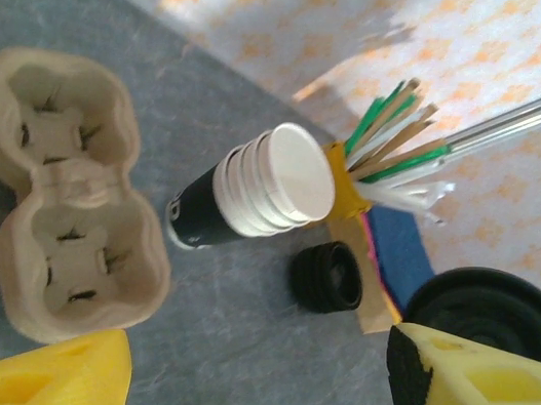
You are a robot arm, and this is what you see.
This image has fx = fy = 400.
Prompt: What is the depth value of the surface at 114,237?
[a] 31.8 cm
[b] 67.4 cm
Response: a

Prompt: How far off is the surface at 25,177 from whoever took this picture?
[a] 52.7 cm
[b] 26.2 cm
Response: b

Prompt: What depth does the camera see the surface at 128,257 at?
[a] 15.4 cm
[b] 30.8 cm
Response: b

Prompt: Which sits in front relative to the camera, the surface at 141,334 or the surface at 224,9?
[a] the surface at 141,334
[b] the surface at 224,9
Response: a

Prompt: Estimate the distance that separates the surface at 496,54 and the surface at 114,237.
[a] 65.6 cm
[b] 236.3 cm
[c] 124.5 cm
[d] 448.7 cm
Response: a

